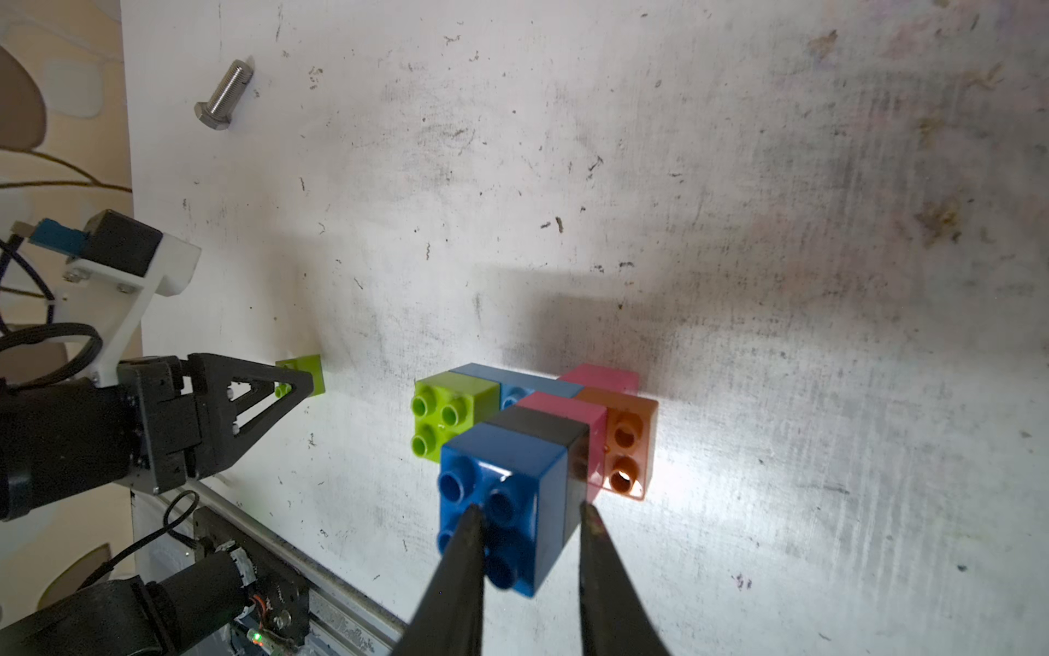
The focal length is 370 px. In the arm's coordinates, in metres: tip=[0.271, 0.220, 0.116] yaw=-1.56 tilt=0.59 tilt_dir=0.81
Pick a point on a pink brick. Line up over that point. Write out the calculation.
Pink brick: pixel (613, 376)
Where the gripper would land: (536, 528)
Gap right in the image ≈ -0.005 m (as if seen from straight overhead; perspective puts the point's pixel right of the landing spot)
Gap up in the image ≈ 0.018 m
Image right, in the arm's axes = (cos(yaw), sin(yaw)) = (cos(-1.56), sin(-1.56)) = (0.011, -1.000)
Image up, in the arm's axes = (-sin(yaw), cos(yaw)) = (1.000, 0.011)
Move = gap right × image right + gap up × image up = -0.005 × (0.011, -1.000) + 0.018 × (1.000, 0.011) = (0.018, 0.005) m
Target = tip + move = (0.271, 0.220) + (0.018, 0.005) = (0.289, 0.225) m
Length of the move = √(0.018² + 0.005²) = 0.019 m
Already lined up (within 0.02 m)? 0.019 < 0.02, so yes
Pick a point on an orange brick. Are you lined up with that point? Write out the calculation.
Orange brick: pixel (631, 411)
Where the gripper would land: (536, 528)
Gap right in the image ≈ 0.011 m
Gap up in the image ≈ 0.013 m
Image right, in the arm's axes = (cos(yaw), sin(yaw)) = (cos(-1.56), sin(-1.56)) = (0.011, -1.000)
Image up, in the arm's axes = (-sin(yaw), cos(yaw)) = (1.000, 0.011)
Move = gap right × image right + gap up × image up = 0.011 × (0.011, -1.000) + 0.013 × (1.000, 0.011) = (0.013, -0.011) m
Target = tip + move = (0.271, 0.220) + (0.013, -0.011) = (0.284, 0.209) m
Length of the move = √(0.013² + (-0.011)²) = 0.017 m
Lined up (within 0.02 m)? 0.017 < 0.02, so yes
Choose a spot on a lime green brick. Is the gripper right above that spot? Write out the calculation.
Lime green brick: pixel (453, 402)
Where the gripper would land: (536, 528)
Gap right in the image ≈ -0.064 m
Gap up in the image ≈ 0.013 m
Image right, in the arm's axes = (cos(yaw), sin(yaw)) = (cos(-1.56), sin(-1.56)) = (0.011, -1.000)
Image up, in the arm's axes = (-sin(yaw), cos(yaw)) = (1.000, 0.011)
Move = gap right × image right + gap up × image up = -0.064 × (0.011, -1.000) + 0.013 × (1.000, 0.011) = (0.012, 0.064) m
Target = tip + move = (0.271, 0.220) + (0.012, 0.064) = (0.283, 0.284) m
Length of the move = √(0.012² + 0.064²) = 0.065 m
Lined up (within 0.02 m)? 0.065 ≥ 0.02, so no
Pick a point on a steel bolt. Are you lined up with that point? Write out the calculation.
Steel bolt: pixel (216, 110)
Where the gripper would land: (536, 528)
Gap right in the image ≈ -0.374 m
Gap up in the image ≈ 0.212 m
Image right, in the arm's axes = (cos(yaw), sin(yaw)) = (cos(-1.56), sin(-1.56)) = (0.011, -1.000)
Image up, in the arm's axes = (-sin(yaw), cos(yaw)) = (1.000, 0.011)
Move = gap right × image right + gap up × image up = -0.374 × (0.011, -1.000) + 0.212 × (1.000, 0.011) = (0.208, 0.376) m
Target = tip + move = (0.271, 0.220) + (0.208, 0.376) = (0.479, 0.596) m
Length of the move = √(0.208² + 0.376²) = 0.430 m
Lined up (within 0.02 m)? 0.430 ≥ 0.02, so no
